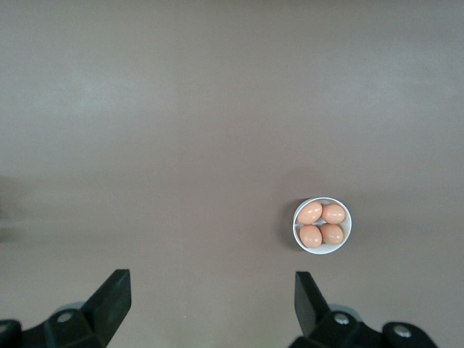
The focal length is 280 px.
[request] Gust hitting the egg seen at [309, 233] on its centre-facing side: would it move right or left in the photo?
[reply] right
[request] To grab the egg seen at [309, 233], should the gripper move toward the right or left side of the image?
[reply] right
